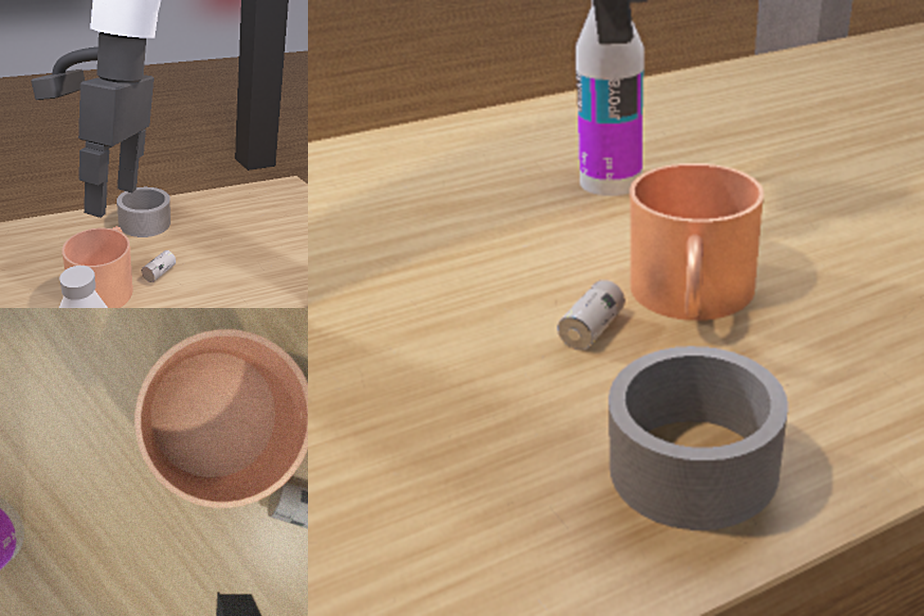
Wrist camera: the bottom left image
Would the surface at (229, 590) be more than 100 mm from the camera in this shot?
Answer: Yes.
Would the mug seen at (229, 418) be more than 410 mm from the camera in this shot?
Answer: No.
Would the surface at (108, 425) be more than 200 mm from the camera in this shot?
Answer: Yes.
